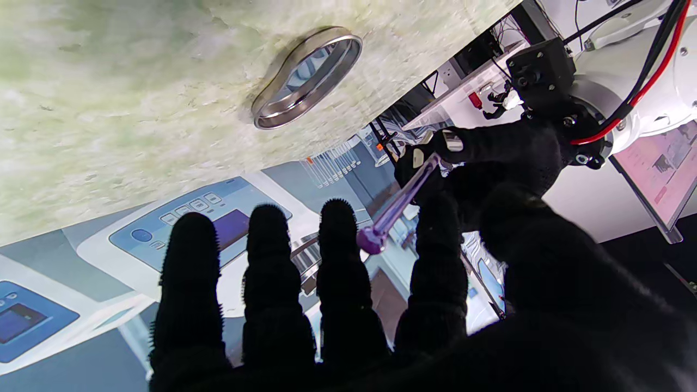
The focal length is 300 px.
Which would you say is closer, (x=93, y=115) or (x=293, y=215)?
(x=93, y=115)

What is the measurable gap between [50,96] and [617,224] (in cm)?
421.4

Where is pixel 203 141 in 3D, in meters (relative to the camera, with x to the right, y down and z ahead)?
(-0.207, -0.081, 0.431)

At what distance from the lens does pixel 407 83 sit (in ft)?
2.655

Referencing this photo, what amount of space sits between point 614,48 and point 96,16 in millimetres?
390

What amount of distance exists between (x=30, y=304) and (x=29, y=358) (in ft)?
0.224

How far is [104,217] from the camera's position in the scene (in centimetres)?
50.1

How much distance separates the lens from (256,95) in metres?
0.398

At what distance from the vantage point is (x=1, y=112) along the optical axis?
20.7 cm

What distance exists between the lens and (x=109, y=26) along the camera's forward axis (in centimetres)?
19.7

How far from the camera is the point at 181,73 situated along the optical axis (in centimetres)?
27.7

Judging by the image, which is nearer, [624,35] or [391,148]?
[624,35]

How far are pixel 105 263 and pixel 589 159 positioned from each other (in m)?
0.640

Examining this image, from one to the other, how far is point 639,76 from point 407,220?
42.29 inches

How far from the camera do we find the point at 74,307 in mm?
419

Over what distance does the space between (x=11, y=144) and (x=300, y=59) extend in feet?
0.890

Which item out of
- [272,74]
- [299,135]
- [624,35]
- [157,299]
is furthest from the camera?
[299,135]

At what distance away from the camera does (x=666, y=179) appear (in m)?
0.683

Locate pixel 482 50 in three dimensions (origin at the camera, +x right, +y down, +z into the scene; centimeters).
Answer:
(87.0, -93.8, 190.1)

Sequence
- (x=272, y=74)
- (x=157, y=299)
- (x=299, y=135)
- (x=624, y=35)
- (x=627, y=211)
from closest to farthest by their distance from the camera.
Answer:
1. (x=624, y=35)
2. (x=272, y=74)
3. (x=157, y=299)
4. (x=299, y=135)
5. (x=627, y=211)

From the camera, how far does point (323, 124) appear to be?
2.319ft

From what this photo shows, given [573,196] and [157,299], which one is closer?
[157,299]

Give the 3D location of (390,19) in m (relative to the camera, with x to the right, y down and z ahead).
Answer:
(0.062, -0.253, 0.422)
